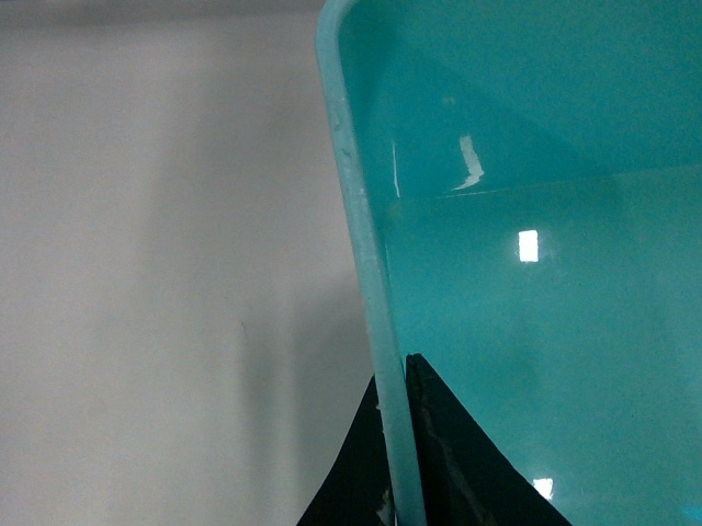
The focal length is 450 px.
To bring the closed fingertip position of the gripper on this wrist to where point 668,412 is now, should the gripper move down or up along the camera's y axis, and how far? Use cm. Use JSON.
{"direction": "down", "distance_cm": 2.8}

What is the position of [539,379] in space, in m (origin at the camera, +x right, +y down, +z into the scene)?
(0.064, 0.038, 0.159)

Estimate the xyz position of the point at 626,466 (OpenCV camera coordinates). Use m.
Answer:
(0.093, 0.068, 0.154)

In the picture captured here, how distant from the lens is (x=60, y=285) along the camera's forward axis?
0.809ft

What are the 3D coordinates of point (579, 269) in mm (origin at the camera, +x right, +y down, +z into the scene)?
(83, -2, 169)

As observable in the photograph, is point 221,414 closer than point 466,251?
No

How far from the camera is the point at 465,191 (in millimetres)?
175

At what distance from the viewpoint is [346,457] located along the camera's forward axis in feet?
0.224

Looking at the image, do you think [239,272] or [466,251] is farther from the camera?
[239,272]

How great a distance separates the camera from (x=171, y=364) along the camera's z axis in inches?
8.93

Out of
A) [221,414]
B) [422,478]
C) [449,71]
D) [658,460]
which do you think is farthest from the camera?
[221,414]

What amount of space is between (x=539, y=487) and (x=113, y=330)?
0.215 meters

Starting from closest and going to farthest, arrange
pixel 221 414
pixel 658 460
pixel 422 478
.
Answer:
1. pixel 422 478
2. pixel 658 460
3. pixel 221 414

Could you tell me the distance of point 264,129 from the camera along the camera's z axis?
0.920ft

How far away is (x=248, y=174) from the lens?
268 mm

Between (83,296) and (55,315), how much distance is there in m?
0.017

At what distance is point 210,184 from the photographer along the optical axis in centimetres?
26.6

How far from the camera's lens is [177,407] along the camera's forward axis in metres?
0.219

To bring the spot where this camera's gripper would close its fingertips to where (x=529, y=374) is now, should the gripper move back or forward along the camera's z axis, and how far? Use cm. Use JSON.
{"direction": "forward", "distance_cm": 6.0}

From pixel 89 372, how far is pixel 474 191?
0.686 ft

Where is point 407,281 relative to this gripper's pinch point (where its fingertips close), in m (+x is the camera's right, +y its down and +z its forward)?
(0.009, -0.020, 0.071)

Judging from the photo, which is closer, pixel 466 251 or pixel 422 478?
pixel 422 478

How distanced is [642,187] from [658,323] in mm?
55

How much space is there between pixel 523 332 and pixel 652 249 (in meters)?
0.063

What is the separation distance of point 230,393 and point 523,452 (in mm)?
138

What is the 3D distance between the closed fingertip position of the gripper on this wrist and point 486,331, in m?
0.073

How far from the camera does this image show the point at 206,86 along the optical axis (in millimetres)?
296
